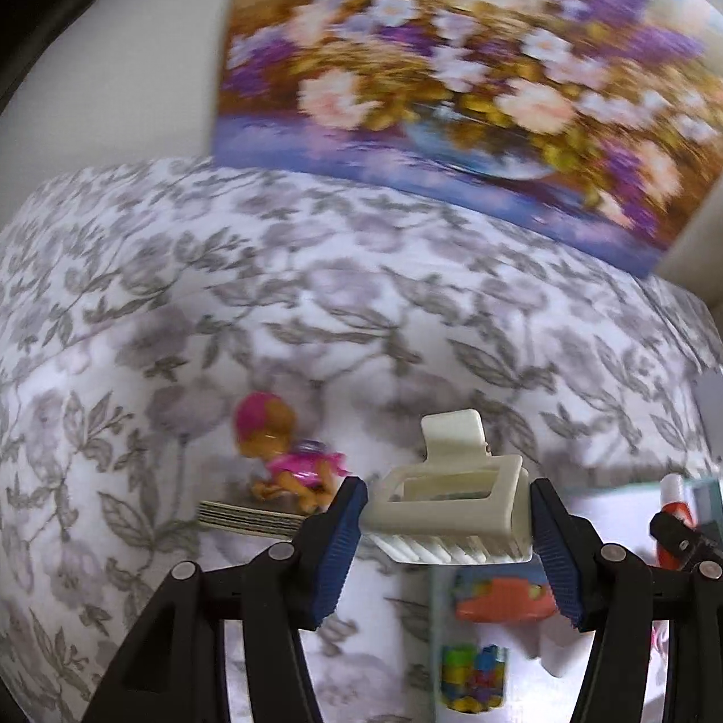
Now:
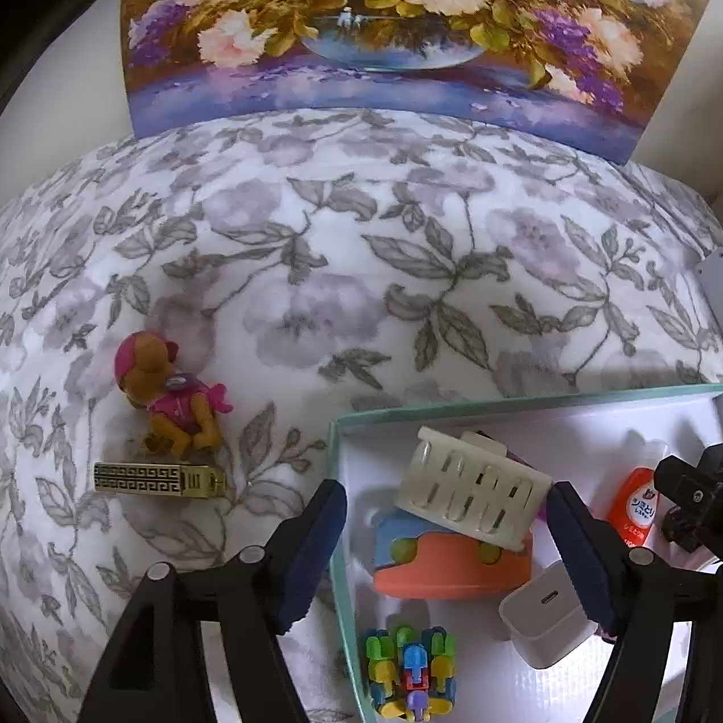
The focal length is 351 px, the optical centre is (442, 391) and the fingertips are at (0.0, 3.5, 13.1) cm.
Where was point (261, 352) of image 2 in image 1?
[368, 429]
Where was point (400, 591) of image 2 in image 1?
[475, 617]
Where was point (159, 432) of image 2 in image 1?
[278, 484]
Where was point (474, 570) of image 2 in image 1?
[526, 603]
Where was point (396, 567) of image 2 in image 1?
[473, 600]
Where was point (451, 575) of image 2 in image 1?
[511, 607]
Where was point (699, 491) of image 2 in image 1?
[685, 541]
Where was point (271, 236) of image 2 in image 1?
[371, 323]
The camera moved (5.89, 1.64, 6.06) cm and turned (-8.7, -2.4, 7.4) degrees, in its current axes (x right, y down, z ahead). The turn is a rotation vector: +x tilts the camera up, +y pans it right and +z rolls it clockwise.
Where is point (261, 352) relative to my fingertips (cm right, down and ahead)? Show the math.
Match in image 1: (368, 429)
Lens distortion: too large to triangulate
Depth ≈ 16.8 cm
Right of the camera ≈ -9.6 cm
Down from the camera ≈ -2.1 cm
Offset = (right, down, depth) - fingertips = (-9.6, -2.1, 16.8) - (0.0, 3.5, 13.1) = (-9.6, -5.6, 3.7) cm
Between the fingers? no
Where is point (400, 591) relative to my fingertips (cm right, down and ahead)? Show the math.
Match in image 1: (475, 617)
Lens distortion: too large to triangulate
Depth ≈ 12.7 cm
Right of the camera ≈ -1.7 cm
Down from the camera ≈ 8.3 cm
Offset = (right, down, depth) - fingertips = (-1.7, 8.3, 12.7) - (0.0, 3.5, 13.1) = (-1.7, 4.8, -0.4) cm
Between the fingers? no
